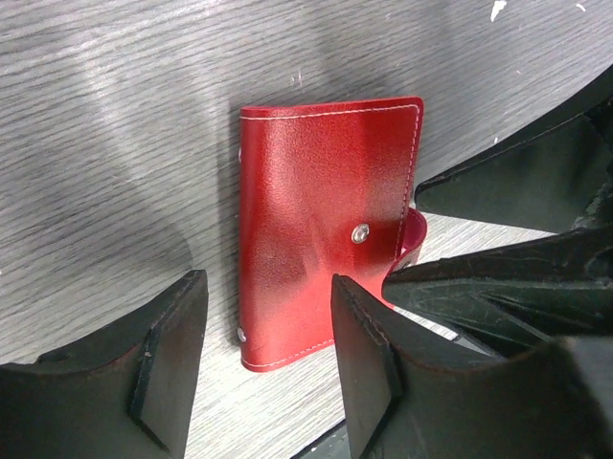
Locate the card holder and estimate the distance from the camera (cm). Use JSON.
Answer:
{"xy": [319, 220], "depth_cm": 15.5}

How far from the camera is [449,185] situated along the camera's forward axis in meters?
0.183

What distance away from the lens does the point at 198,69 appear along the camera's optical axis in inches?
4.97

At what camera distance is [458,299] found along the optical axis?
0.143m

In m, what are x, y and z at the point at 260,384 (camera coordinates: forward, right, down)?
(0.195, -0.022, 0.074)

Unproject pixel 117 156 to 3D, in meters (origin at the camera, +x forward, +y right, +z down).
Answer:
(0.122, -0.058, -0.022)

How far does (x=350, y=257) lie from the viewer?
0.563 feet

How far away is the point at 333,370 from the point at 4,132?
0.183 metres

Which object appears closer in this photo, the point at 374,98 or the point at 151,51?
the point at 151,51

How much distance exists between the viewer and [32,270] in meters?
0.120

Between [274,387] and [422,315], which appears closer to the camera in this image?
[422,315]

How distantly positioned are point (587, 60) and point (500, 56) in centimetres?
7.9

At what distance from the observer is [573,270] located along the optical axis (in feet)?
0.360

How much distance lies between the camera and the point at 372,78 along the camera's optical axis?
16.4cm

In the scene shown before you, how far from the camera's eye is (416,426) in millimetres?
64

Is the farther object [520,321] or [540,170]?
[540,170]

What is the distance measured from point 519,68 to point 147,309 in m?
0.208

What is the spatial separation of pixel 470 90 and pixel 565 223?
0.072m
